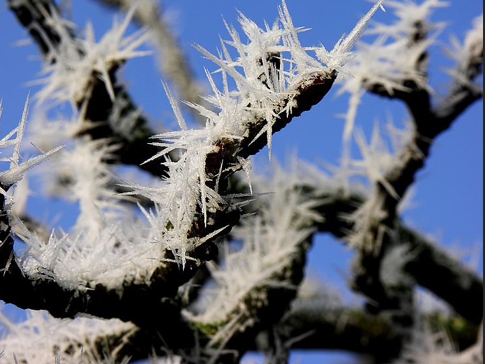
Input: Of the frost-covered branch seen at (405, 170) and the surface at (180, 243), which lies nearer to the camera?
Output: surface at (180, 243)
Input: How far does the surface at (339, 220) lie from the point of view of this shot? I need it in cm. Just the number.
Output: 40.3
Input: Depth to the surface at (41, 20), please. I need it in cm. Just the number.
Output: 35.4
